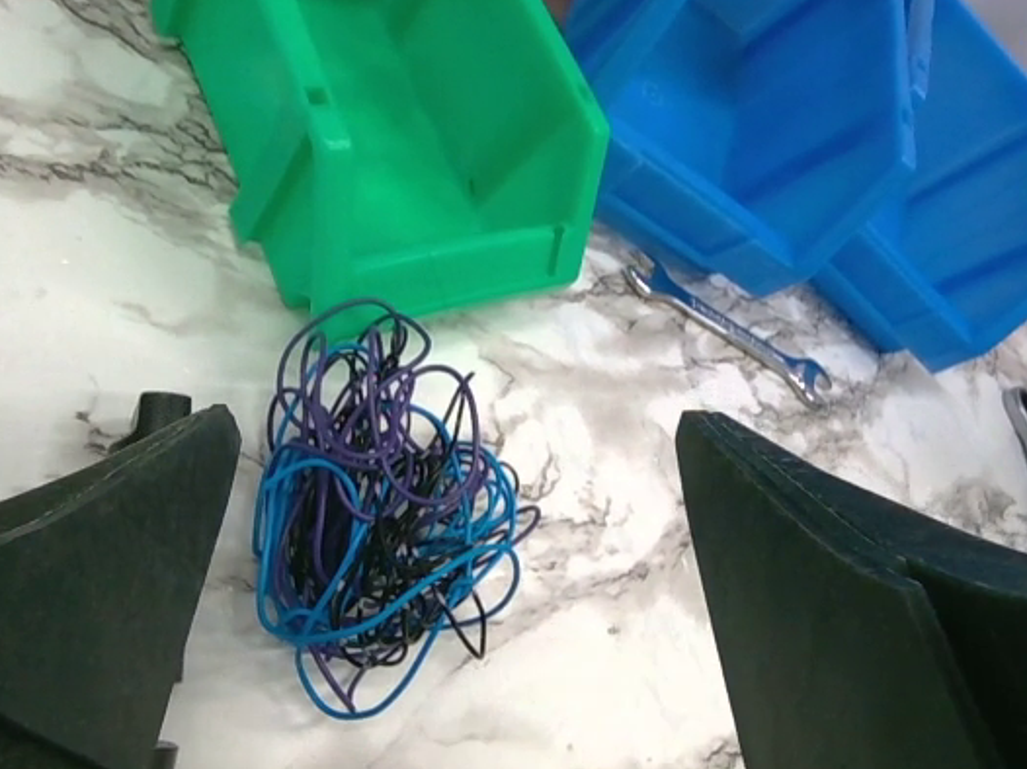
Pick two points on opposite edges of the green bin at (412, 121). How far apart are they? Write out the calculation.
Actual size ≈ 12.9 cm
Edges: (220, 132), (542, 7)
Size in the image = √((542 − 220)² + (132 − 7)²) = 345 px
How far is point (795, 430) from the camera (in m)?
0.408
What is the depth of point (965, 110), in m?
0.566
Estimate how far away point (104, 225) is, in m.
0.247
